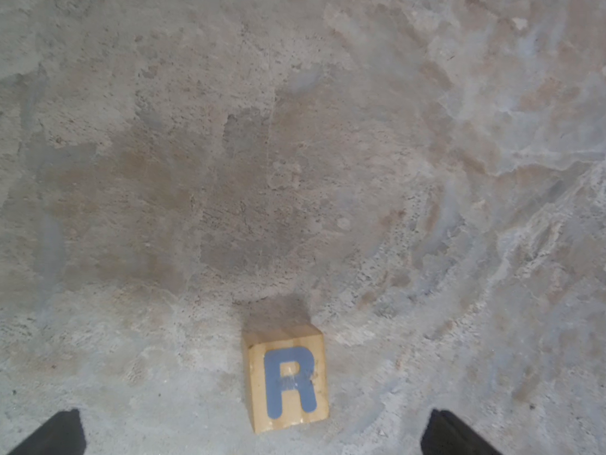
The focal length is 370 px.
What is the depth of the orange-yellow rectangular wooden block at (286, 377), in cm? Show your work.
Real size ≈ 3.0 cm
Edges: (246, 381), (326, 375)
Size in the image = √((326 - 246)² + (381 - 375)²) = 80 px
Depth = focal length · real size / size in the image = 370 · 3.0 / 80 = 13.9 cm
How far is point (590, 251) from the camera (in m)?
0.178
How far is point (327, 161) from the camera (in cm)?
15.3
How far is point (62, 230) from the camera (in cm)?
13.4
